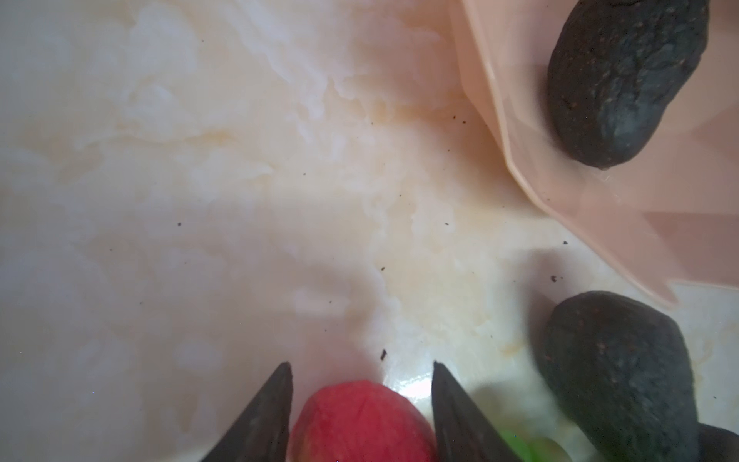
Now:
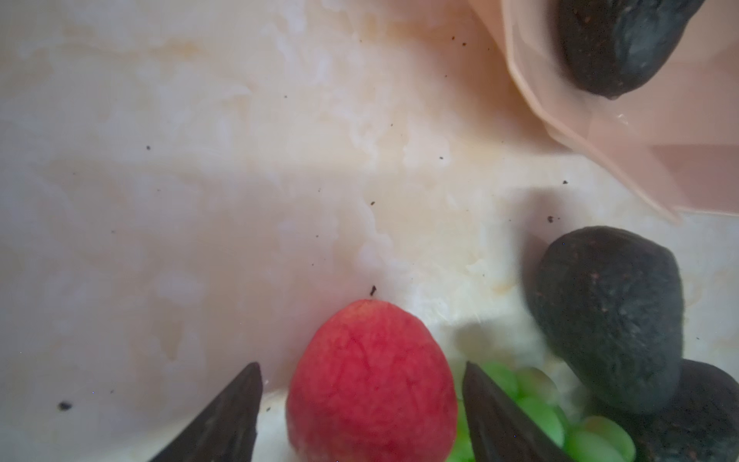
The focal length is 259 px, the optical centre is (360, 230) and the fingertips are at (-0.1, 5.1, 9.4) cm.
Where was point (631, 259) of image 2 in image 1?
[635, 330]
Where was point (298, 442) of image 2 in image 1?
out of view
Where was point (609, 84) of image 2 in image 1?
[599, 158]
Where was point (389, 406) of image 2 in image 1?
out of view
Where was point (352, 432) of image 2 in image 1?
out of view
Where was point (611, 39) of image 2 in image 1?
[596, 122]
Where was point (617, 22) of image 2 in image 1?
[601, 110]
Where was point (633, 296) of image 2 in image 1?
[641, 368]
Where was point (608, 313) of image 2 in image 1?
[618, 385]
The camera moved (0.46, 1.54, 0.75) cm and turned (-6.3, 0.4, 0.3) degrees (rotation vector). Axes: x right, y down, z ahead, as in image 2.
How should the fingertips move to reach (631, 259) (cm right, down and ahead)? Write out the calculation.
Same point in image 1: (635, 330)
Lens distortion: small, but non-square pixels can throw off triangulation
Depth: about 10.6 cm
Right of the camera = (x - centre x) * depth / focal length = (631 - 360) * 10.6 / 259 = 11.1 cm
Down from the camera = (y - centre y) * depth / focal length = (259 - 230) * 10.6 / 259 = 1.2 cm
Offset = (right, down, depth) - fingertips = (11.1, 1.2, 10.6) - (-0.1, 5.1, 9.4) = (11.2, -3.9, 1.2) cm
Is that point where the fingertips would close? no
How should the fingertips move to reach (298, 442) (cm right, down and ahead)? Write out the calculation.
Same point in image 1: out of view, so can't triangulate
Depth: about 8.4 cm
Right of the camera: about -2.0 cm
Down from the camera: about 6.4 cm
Offset = (right, down, depth) - fingertips = (-2.0, 6.4, 8.4) - (-0.1, 5.1, 9.4) = (-1.9, 1.3, -1.0) cm
Is that point where the fingertips would close? yes
